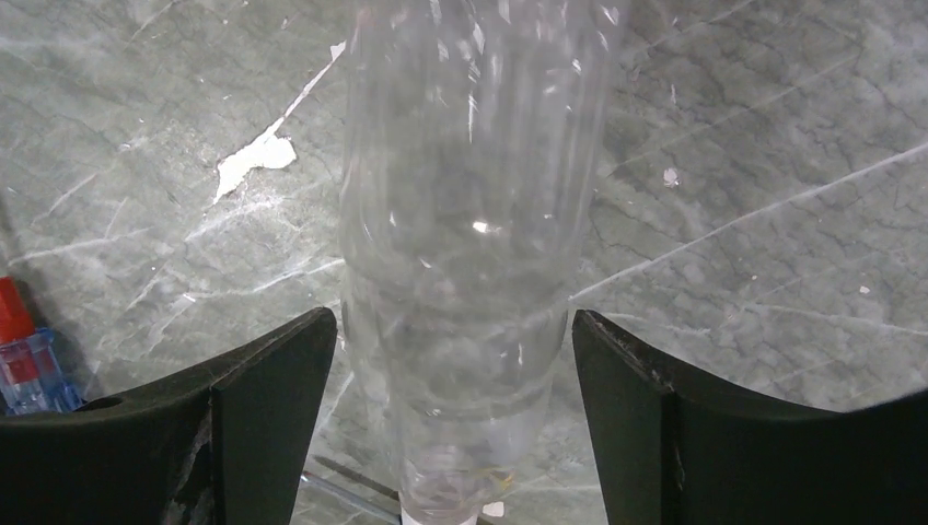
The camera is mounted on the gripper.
(1) To bring the bottle @ column 482, row 73 over to the red cap @ column 18, row 327, does the robot need to move it down or up in the image?
Solution: down
(2) Is the gripper to the right or left of the red cap @ column 18, row 327 in the image?
Solution: right
(3) Taking the red cap @ column 18, row 327 as the fixed target, in which direction, right or left, must the bottle @ column 482, row 73 travel within the frame?
Solution: left
